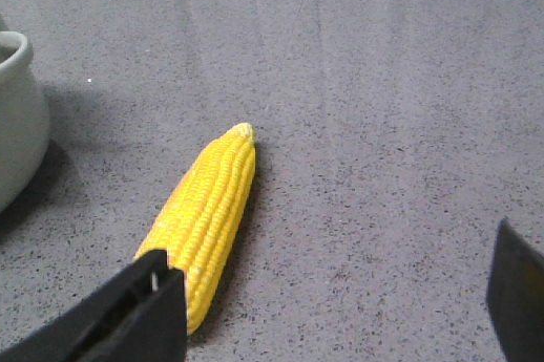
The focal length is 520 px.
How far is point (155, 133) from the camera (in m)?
0.46
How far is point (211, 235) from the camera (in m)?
0.31
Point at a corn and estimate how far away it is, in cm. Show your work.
Location: (196, 225)
Opposite edges: (163, 208), (234, 234)
Apparent span = √((234 − 163)² + (234 − 208)²) = 76 px
Actual span ≈ 4.7 cm
Distance from the camera = focal length × actual span ÷ apparent span = 520 × 4.7 ÷ 76 = 32.2 cm
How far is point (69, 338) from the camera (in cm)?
7.9
